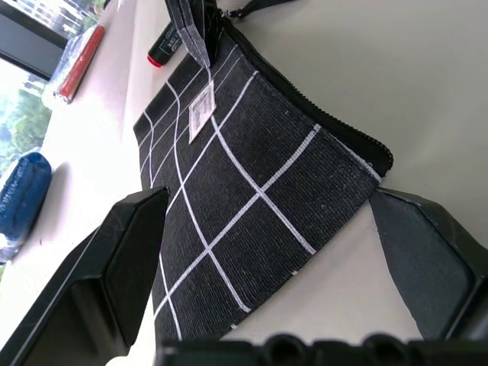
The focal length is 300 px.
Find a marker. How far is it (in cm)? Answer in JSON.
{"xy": [162, 47], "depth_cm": 27.8}
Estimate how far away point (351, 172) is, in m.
0.105
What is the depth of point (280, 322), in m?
0.112
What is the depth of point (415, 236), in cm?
7.3
